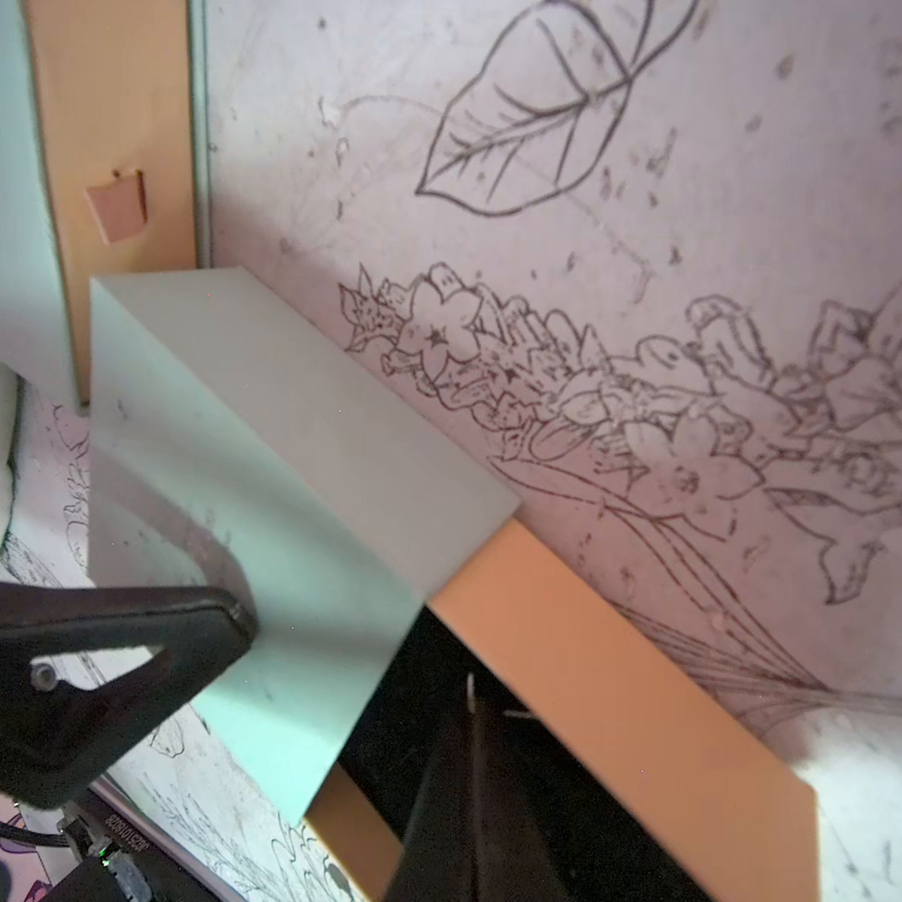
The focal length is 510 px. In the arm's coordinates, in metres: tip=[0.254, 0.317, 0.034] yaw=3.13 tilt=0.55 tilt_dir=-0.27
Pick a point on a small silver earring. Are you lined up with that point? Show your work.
Small silver earring: pixel (470, 690)
Spot straight below the gripper: (532, 644)
Gap right in the picture: about -0.002 m
Gap up in the picture: about 0.007 m, after correcting for the viewing angle (in raw pixels, the point is below the landing spot)
Picture right, in the arm's axes = (cos(yaw), sin(yaw)) = (cos(3.13), sin(3.13)) = (-1.000, 0.012)
Picture up, in the arm's axes = (-sin(yaw), cos(yaw)) = (-0.012, -1.000)
Move = gap right * picture right + gap up * picture up = -0.002 * (-1.000, 0.012) + 0.007 * (-0.012, -1.000) = (0.002, -0.007) m
Target = tip + move = (0.254, 0.317) + (0.002, -0.007) = (0.256, 0.310) m
Distance to move = sqrt(0.002^2 + (-0.007)^2) = 0.007 m
Lined up (within 0.02 m)? 0.007 < 0.02, so yes
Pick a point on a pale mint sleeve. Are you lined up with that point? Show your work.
Pale mint sleeve: pixel (270, 437)
Spot straight below the gripper: (532, 644)
Gap right in the picture: about -0.037 m
Gap up in the picture: about 0.051 m
Picture right, in the arm's axes = (cos(yaw), sin(yaw)) = (cos(3.13), sin(3.13)) = (-1.000, 0.012)
Picture up, in the arm's axes = (-sin(yaw), cos(yaw)) = (-0.012, -1.000)
Move = gap right * picture right + gap up * picture up = -0.037 * (-1.000, 0.012) + 0.051 * (-0.012, -1.000) = (0.036, -0.051) m
Target = tip + move = (0.254, 0.317) + (0.036, -0.051) = (0.290, 0.266) m
Distance to move = sqrt(0.036^2 + (-0.051)^2) = 0.062 m
Lined up (within 0.02 m)? 0.062 >= 0.02, so no
